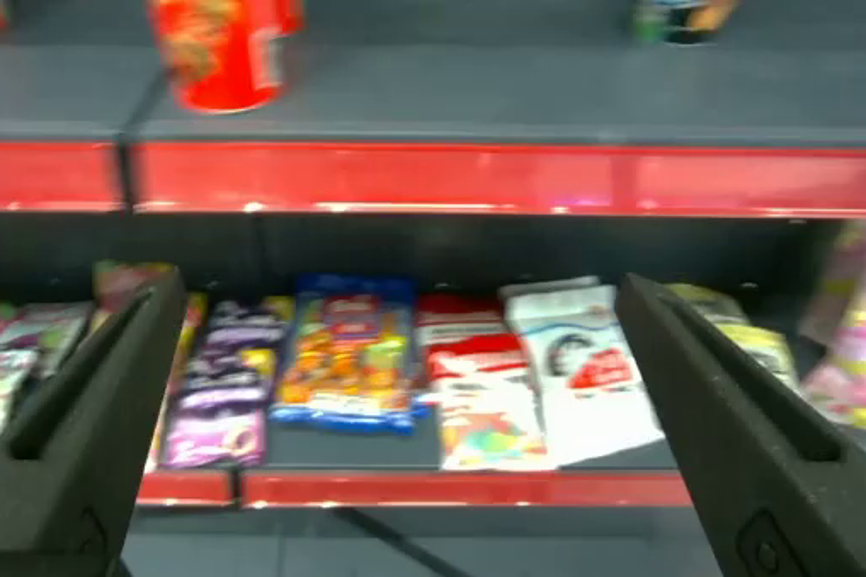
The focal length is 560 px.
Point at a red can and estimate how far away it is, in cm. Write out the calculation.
Pixel: (218, 33)
Opposite edges: (167, 56), (276, 56)
Apparent span = 276 − 167 = 109 px
Real span ≈ 6.5 cm
Distance = focal length × real span ÷ apparent span = 560 × 6.5 ÷ 109 = 33.4 cm
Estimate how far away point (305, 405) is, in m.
0.643
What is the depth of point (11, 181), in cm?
33.5
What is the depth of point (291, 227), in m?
0.738
